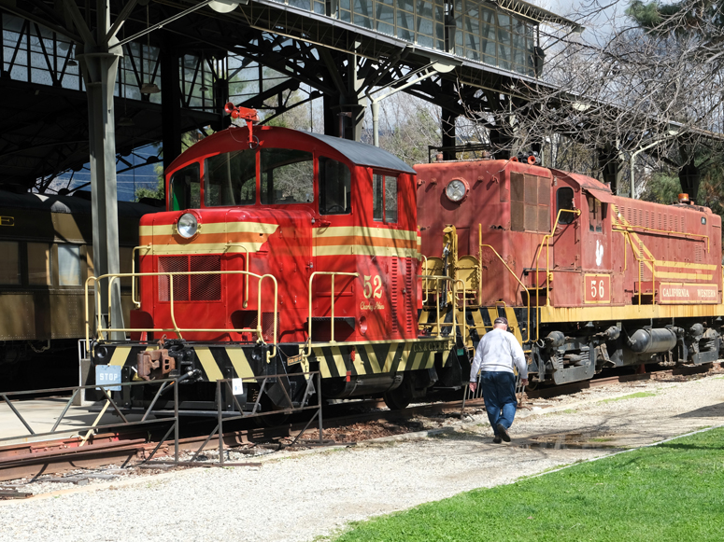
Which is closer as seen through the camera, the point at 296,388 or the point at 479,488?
the point at 479,488

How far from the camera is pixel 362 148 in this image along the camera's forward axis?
1134cm

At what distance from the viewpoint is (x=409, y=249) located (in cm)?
1184

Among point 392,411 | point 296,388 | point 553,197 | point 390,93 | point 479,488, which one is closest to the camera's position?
point 479,488

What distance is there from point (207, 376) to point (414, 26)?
1332cm

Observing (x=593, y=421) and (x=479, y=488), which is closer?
(x=479, y=488)

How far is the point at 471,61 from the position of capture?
860 inches

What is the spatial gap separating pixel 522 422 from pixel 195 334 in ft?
16.2

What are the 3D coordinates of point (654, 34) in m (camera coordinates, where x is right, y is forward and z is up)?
(3.13, 9.87, 2.53)

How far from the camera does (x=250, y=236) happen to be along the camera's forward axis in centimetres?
1022

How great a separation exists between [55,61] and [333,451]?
19790mm

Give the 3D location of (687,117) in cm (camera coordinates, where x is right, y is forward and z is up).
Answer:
(385, 1094, 183)

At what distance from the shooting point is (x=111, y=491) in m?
7.95

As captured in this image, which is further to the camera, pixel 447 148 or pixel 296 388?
pixel 447 148

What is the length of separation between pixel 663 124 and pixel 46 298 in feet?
36.3

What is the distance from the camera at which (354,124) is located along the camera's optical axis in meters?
19.5

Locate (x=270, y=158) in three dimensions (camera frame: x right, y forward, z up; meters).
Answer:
(-1.08, 10.79, 1.33)

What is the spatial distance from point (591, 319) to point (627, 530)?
971cm

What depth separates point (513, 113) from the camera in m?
11.0

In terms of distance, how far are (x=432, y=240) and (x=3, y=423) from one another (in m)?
6.87

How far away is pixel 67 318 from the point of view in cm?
1666

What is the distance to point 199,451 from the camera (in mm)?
9364

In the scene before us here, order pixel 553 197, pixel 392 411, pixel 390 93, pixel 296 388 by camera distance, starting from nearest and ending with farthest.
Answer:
pixel 296 388
pixel 392 411
pixel 553 197
pixel 390 93
